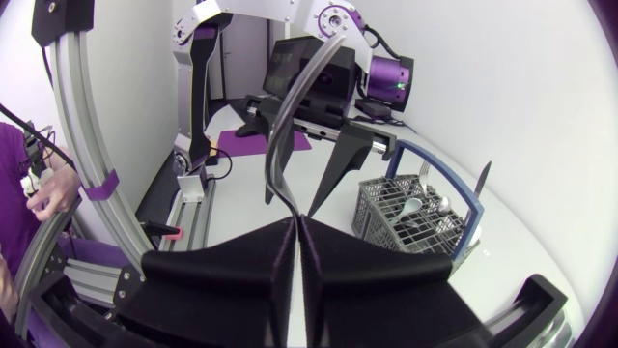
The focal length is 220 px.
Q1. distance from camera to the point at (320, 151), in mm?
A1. The point at (320, 151) sits about 782 mm away.

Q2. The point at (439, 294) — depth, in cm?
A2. It's about 3.2 cm away.

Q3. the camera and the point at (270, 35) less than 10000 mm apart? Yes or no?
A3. yes

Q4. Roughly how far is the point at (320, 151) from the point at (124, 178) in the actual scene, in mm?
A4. Roughly 1598 mm.

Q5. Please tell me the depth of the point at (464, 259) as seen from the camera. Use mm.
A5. 258 mm.

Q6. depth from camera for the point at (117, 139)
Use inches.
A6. Approximately 50.0 in.

